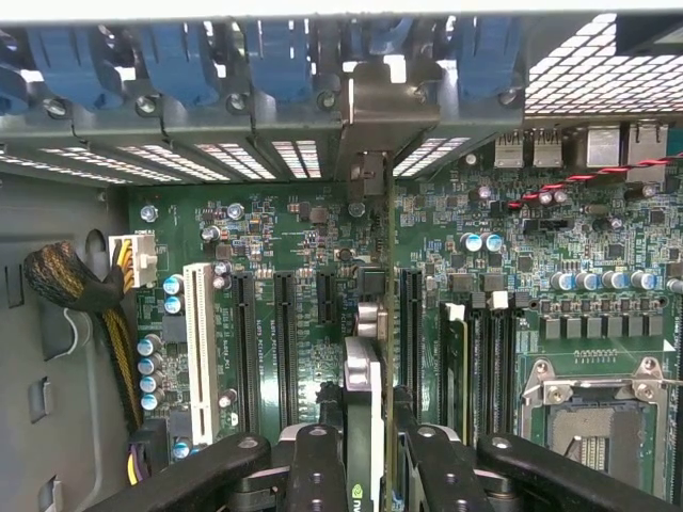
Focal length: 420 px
Prompt: Compute the depth of the gpu at pixel <363, 389> in camera coordinates. (Unit: centimeters)
Response: 13.0 cm

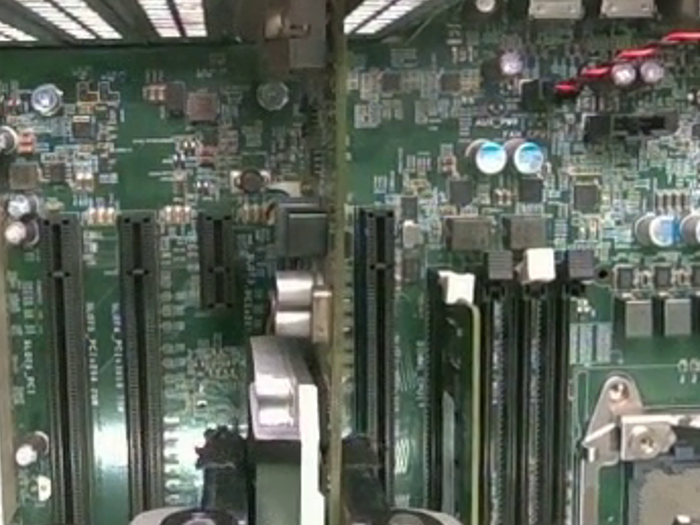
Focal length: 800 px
Prompt: Compute the depth of the gpu at pixel <285, 464> in camera coordinates. (Unit: centimeters)
Response: 13.4 cm

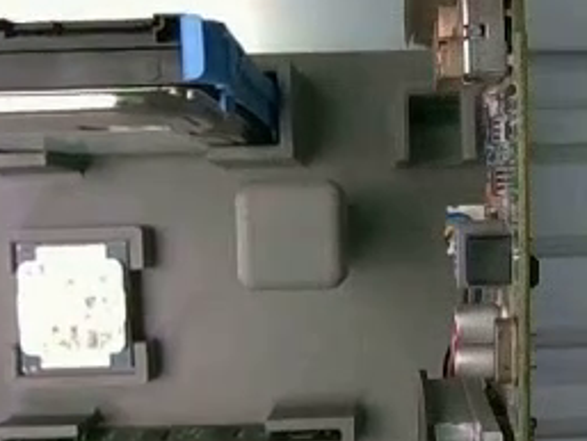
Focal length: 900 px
Prompt: Compute the depth of the surface at <581, 174> in camera coordinates. (Unit: centimeters)
Response: 37.6 cm

